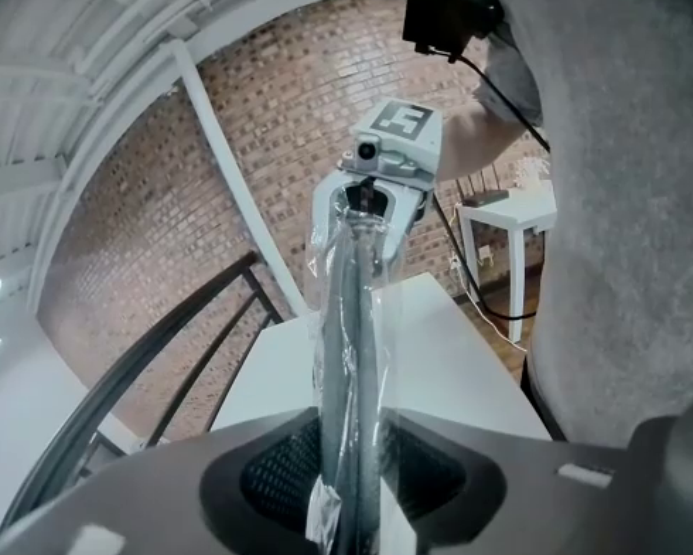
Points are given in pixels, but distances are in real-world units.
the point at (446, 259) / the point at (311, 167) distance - 1.09 metres
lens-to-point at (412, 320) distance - 0.47 metres
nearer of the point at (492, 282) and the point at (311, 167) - the point at (311, 167)
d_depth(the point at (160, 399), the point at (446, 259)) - 0.75 metres
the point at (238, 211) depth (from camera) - 1.33 metres
